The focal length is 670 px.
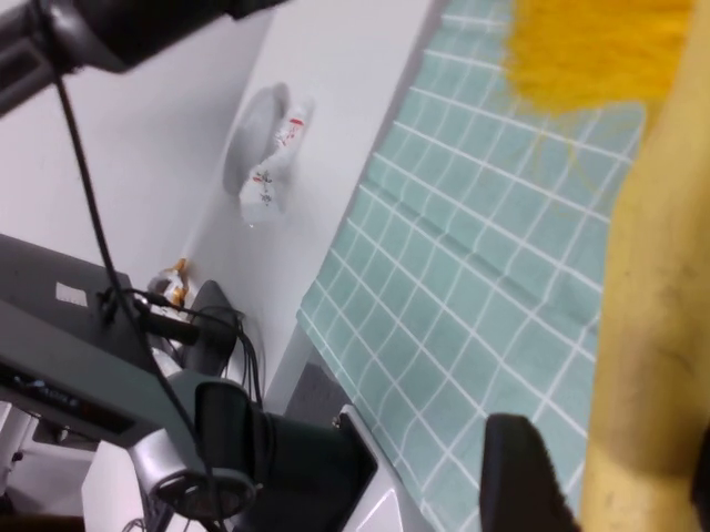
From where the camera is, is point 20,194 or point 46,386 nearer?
point 46,386

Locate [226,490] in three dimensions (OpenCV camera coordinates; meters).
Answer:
(-0.093, 0.155, 0.500)

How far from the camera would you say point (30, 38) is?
0.933ft

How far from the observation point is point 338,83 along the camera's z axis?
0.86m

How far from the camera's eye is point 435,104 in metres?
0.65

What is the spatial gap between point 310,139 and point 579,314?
54.8cm

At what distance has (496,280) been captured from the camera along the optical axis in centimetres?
50.5

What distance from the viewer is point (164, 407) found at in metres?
0.49

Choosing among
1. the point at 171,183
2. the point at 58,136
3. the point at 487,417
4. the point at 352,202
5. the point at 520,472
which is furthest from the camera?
the point at 171,183

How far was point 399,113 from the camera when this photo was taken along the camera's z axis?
0.71 m

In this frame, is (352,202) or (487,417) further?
(352,202)

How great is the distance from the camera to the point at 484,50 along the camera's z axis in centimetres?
60.9

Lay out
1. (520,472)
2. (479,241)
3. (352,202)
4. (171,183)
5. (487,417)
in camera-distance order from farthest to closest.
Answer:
(171,183) → (352,202) → (479,241) → (487,417) → (520,472)

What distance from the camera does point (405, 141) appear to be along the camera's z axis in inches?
26.68

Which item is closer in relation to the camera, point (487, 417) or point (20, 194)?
point (487, 417)

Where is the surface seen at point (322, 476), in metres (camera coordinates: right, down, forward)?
(-0.025, 0.162, 0.559)

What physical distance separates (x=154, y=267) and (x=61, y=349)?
2.885ft

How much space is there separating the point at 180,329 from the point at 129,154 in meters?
0.39

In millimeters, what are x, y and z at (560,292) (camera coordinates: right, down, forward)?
(139, 7, 449)

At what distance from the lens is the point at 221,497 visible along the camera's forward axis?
50.1cm

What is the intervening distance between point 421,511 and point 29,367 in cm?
28.6

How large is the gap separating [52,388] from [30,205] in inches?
33.04

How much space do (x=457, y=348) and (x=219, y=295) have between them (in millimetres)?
576
